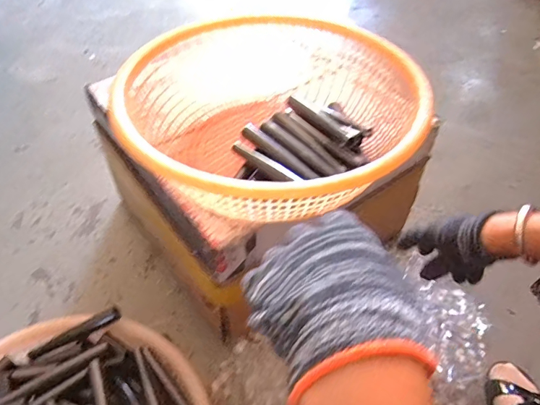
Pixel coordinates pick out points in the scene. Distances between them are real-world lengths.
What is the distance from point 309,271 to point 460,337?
631 mm

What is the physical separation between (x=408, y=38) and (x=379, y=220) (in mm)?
970

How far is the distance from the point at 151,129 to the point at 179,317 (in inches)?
13.99

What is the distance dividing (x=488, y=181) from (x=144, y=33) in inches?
43.01

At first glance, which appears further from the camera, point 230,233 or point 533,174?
point 533,174

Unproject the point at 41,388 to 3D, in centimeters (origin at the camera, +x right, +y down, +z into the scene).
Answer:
(-29.4, 23.9, 54.0)

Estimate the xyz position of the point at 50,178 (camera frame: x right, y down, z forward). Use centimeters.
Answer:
(-52.6, -5.8, 100.5)

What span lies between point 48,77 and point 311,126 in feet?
3.362

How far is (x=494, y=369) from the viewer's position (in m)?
0.703

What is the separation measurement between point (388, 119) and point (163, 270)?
52.5 centimetres

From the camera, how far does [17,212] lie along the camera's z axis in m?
0.929

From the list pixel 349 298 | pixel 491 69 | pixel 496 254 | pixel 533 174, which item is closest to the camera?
pixel 349 298

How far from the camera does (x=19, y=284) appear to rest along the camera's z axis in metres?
0.810

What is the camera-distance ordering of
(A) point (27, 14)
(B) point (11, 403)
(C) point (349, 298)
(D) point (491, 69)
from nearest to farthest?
(C) point (349, 298)
(B) point (11, 403)
(D) point (491, 69)
(A) point (27, 14)

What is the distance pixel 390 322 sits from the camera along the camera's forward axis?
0.182 metres

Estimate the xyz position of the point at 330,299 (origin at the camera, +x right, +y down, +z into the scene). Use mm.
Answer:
(29, 46, 200)

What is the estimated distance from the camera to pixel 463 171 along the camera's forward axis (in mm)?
1039

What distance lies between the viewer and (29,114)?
1153 mm

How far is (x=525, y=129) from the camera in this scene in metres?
1.177

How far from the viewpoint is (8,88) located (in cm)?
125.2

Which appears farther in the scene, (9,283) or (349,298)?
(9,283)

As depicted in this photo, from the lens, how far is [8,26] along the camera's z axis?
4.835ft

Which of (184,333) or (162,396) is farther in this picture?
(184,333)
